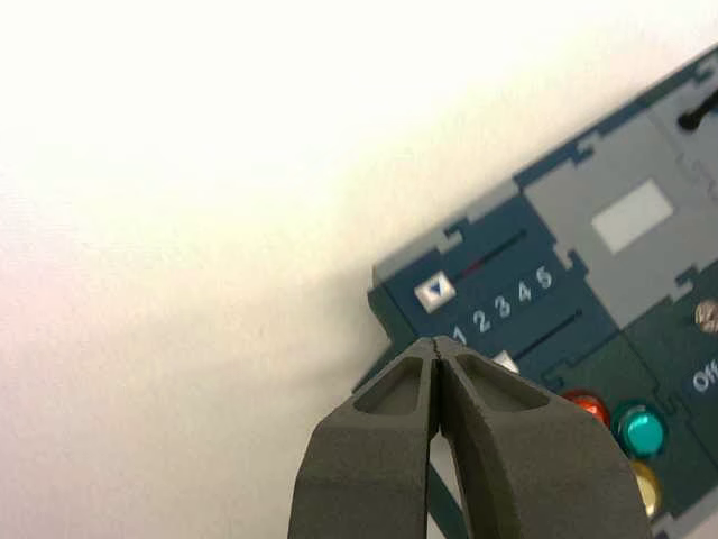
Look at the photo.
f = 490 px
(1) What distance separates the top slider at column 435, row 293 from the camera?
Solution: ~27.0 cm.
(2) If I'm looking through this camera, how far away is pixel column 293, row 26?
Solution: ~39.9 cm.
(3) Give me the depth of pixel column 119, row 37.
Solution: ~40.1 cm.
(4) 16 cm: is pixel column 202, row 301 farther than that from the camera? True or false?
Solution: True.
(5) How far is pixel column 173, row 464 from me, looking through this camera?
Solution: ~34.7 cm.
(6) Depth reading at pixel column 73, row 336?
Solution: ~36.4 cm.
(7) If I'm looking through this camera, how far away is pixel column 288, row 142?
Solution: ~38.3 cm.
